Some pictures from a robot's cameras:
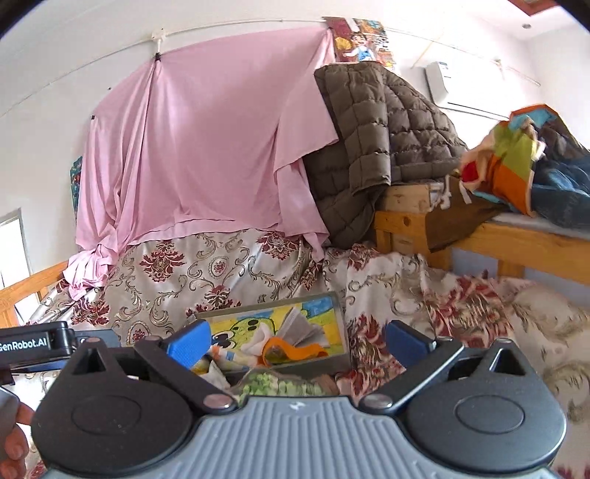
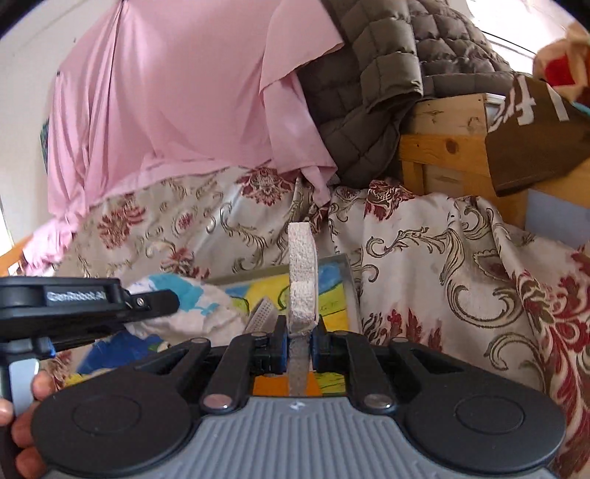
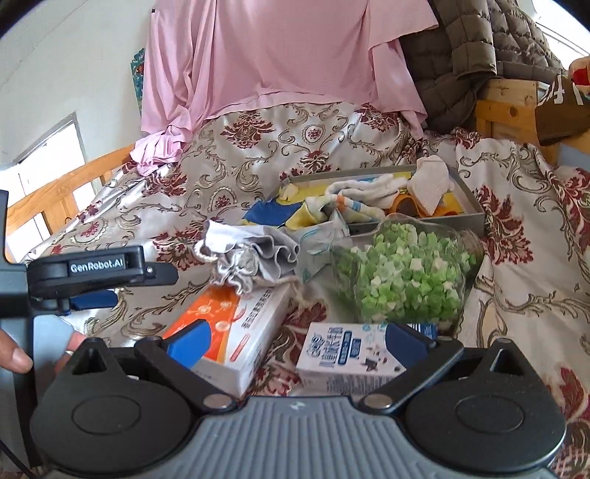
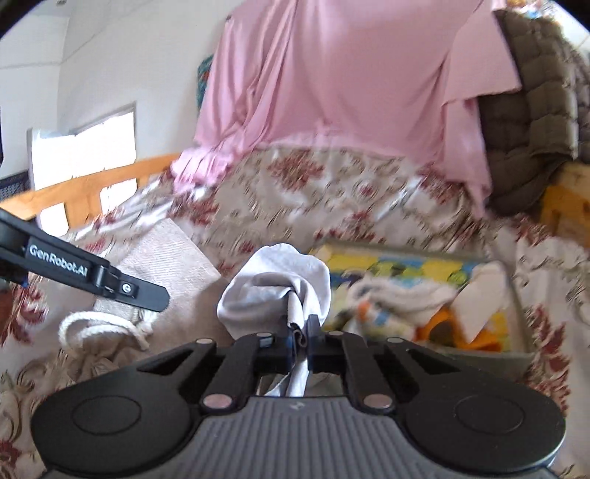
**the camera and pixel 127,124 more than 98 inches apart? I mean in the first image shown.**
Nope

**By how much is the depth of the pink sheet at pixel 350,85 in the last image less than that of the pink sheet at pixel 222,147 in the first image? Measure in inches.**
9

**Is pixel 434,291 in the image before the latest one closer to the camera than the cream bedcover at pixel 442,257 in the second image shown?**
Yep

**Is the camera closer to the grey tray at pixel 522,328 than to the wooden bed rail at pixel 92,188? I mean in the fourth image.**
Yep

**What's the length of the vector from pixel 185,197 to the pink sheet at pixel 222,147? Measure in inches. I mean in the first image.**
11

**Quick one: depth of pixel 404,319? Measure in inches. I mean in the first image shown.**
15

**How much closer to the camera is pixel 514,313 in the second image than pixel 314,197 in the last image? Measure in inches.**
18

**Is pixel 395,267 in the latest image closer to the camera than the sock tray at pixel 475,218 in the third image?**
Nope

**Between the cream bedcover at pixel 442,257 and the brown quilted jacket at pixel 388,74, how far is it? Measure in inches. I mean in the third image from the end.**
14

